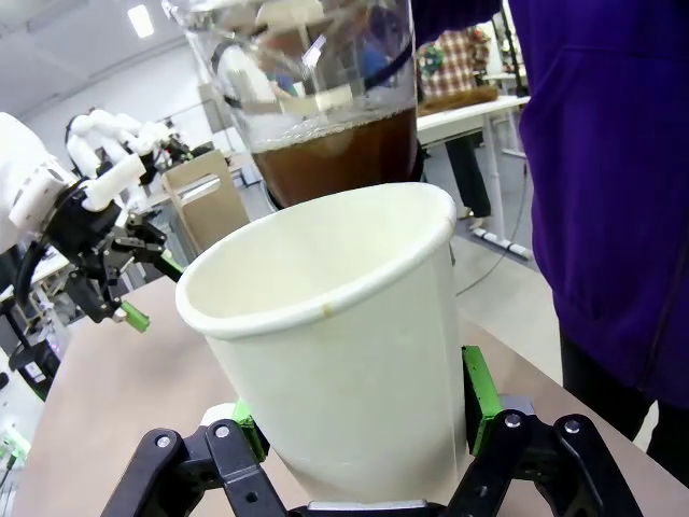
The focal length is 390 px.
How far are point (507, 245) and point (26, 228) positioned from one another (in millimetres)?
2272

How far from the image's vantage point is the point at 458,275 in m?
2.153

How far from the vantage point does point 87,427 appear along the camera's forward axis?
1.335 ft

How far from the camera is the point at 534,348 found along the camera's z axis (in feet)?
4.820

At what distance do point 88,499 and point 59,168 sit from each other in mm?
363

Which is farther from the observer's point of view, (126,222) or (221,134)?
(221,134)

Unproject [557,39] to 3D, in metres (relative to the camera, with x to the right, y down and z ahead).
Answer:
(0.153, -0.165, 0.219)

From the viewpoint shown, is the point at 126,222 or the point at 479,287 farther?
the point at 479,287

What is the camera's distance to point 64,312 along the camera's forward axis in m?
1.919

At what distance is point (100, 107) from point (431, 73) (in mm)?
5278

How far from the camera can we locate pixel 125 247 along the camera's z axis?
417 mm

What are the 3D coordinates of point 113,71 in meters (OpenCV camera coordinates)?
(-3.552, -3.038, 4.782)

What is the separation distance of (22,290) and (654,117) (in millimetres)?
588

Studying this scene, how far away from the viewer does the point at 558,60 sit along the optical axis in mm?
227

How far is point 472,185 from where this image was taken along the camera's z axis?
7.916ft

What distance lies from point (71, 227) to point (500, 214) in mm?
2299

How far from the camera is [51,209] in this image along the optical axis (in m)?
0.335

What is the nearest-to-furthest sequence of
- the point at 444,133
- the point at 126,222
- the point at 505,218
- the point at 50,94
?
the point at 126,222 < the point at 444,133 < the point at 505,218 < the point at 50,94

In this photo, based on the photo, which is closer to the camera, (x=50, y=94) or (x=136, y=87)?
(x=50, y=94)

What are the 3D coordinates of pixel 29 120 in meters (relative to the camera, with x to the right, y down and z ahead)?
(-4.947, -2.342, 4.421)

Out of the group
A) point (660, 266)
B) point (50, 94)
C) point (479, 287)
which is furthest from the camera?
point (50, 94)

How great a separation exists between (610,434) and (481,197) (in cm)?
239.4

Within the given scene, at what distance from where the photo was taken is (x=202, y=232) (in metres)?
0.527
